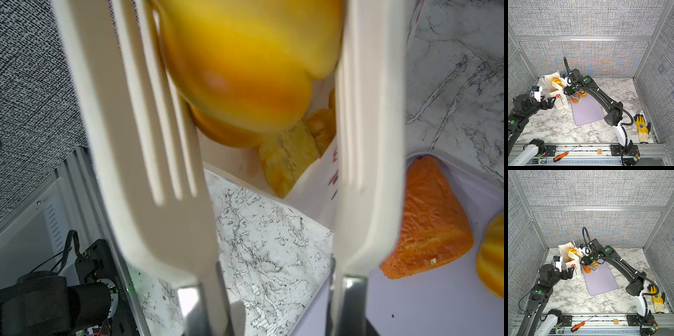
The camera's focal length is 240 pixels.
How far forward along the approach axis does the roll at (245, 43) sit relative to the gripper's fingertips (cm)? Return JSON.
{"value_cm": 1.2}
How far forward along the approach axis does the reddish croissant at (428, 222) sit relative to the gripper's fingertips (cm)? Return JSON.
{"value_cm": 15.3}
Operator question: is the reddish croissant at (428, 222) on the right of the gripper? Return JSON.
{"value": true}
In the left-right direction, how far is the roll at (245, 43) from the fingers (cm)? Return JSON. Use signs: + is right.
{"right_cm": -0.9}
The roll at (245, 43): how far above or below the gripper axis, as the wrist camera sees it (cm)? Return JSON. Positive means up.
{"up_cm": 8.8}
